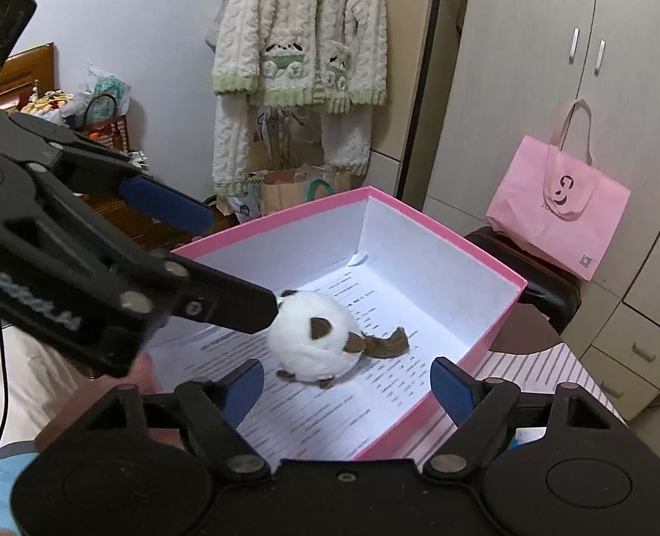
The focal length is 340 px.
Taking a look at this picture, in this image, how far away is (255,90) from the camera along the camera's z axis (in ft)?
2.76

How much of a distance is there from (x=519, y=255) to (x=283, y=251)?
2.210ft

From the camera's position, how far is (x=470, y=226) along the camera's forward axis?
998 millimetres

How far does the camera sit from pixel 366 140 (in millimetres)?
1215

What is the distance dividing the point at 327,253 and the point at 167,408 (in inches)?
12.93

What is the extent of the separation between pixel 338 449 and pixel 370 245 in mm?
245

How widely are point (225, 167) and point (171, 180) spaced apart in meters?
0.60

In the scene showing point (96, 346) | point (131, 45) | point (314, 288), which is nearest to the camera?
point (96, 346)

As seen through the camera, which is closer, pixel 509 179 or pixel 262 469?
pixel 262 469

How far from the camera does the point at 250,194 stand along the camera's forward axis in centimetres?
132.4

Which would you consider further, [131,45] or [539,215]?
[131,45]

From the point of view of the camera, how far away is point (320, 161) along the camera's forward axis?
136.4 centimetres

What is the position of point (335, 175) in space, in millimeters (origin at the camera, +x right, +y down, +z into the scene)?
(18, -333, 1206)

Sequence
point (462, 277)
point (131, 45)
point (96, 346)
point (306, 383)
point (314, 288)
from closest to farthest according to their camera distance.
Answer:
1. point (96, 346)
2. point (306, 383)
3. point (462, 277)
4. point (314, 288)
5. point (131, 45)

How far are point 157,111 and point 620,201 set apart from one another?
1632 millimetres

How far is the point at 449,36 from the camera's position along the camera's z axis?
933mm

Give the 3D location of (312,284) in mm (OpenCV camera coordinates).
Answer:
(-21, 19, 406)

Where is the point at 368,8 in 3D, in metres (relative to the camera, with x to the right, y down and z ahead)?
(0.109, -0.815, 0.847)

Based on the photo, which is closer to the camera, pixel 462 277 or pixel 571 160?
pixel 462 277

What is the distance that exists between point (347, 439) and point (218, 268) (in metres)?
0.19

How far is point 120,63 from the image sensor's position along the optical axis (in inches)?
39.11

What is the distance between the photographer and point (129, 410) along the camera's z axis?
6.8 cm

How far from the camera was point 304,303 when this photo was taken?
28.1 centimetres
